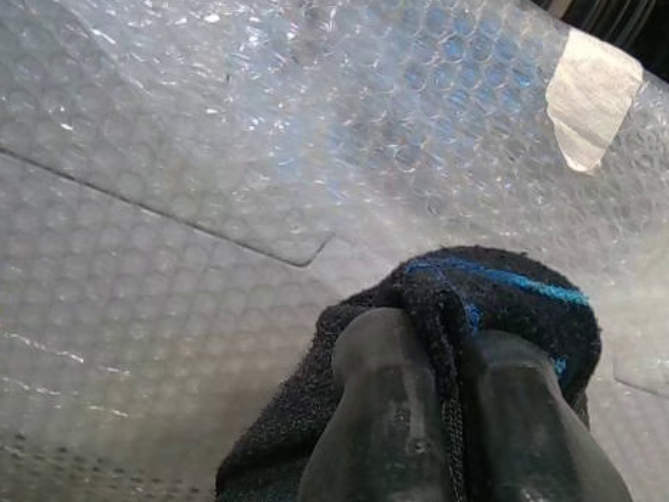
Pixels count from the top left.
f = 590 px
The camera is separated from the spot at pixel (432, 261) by 104 mm.
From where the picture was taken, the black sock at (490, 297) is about 93 mm away.
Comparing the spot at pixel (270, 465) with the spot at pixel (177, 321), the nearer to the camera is the spot at pixel (270, 465).
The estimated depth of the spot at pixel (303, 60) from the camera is 182 mm.
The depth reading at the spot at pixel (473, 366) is 75 mm.
